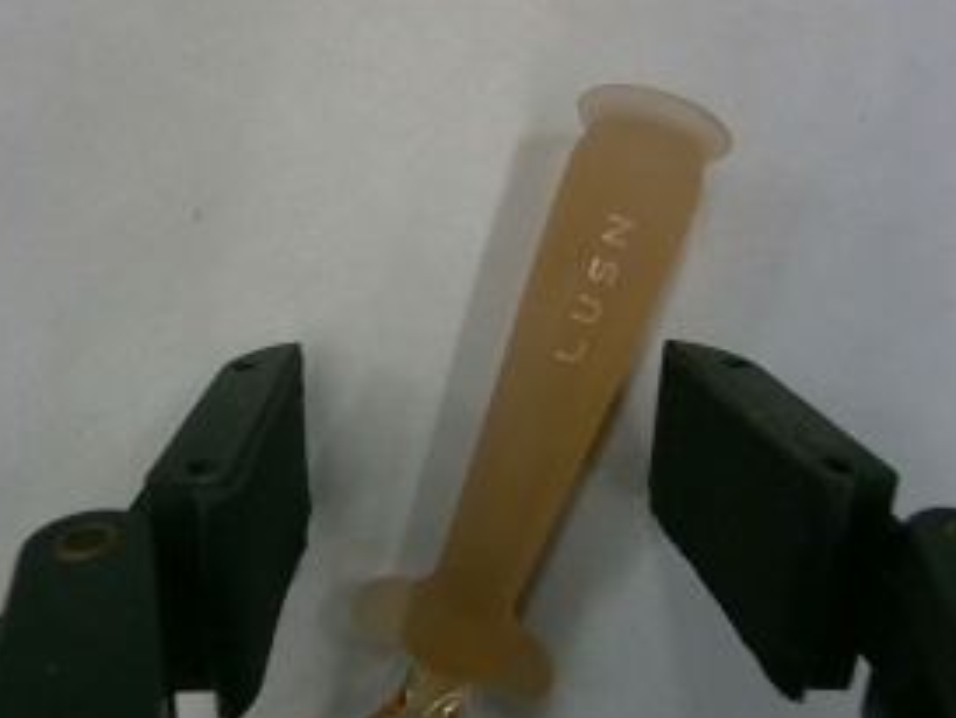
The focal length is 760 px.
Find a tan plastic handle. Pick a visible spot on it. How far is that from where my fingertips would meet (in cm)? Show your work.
Where the fingertips would meet: at (489, 390), depth ~ 11.2 cm
Tan plastic handle: at (649, 145), depth ~ 10.0 cm
Ahead = object depth - fingertip depth = 10.0 - 11.2 = -1.2 cm
Right of the fingertips ~ 2.0 cm
Down from the fingertips ~ -3.3 cm
Straight-line distance = sqrt(ahead**2 + right**2 + down**2) = sqrt((-1.2)**2 + 2.0**2 + (-3.3)**2) = 4.0 cm
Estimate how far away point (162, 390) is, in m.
0.108
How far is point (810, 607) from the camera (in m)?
0.067
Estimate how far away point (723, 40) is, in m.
0.114
